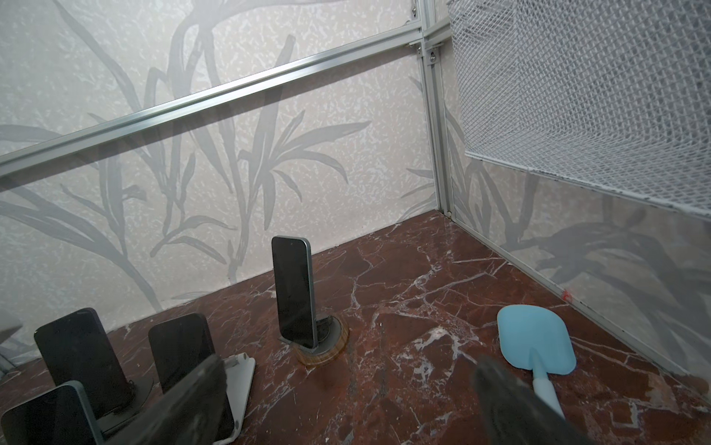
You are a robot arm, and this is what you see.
In image coordinates, the white stand at <240, 363> lies on the following side of the gripper: left.
Increasing the gripper's distance from the phone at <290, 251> requires a lateral move to the right.
Best lateral move for the gripper to line up with the round wooden-based stand at <312, 357>: left.
Along the image's vertical axis, the white stand at <240, 363> is displaced from the phone in this direction: down.
